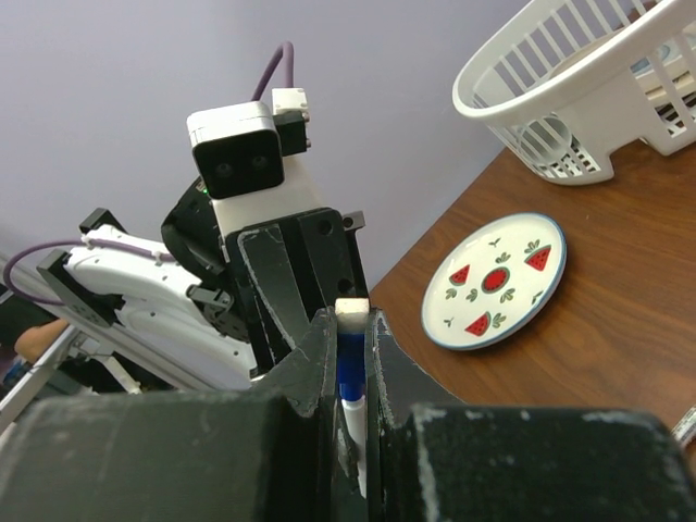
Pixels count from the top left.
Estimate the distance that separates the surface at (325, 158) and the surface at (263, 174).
approx 52.5 centimeters
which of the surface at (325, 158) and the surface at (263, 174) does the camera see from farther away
Looks like the surface at (325, 158).
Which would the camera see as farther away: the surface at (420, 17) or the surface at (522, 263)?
The surface at (420, 17) is the more distant one.
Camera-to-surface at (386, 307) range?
Looks like 71.5 centimeters.
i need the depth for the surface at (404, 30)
Its depth is about 69.0 centimeters.
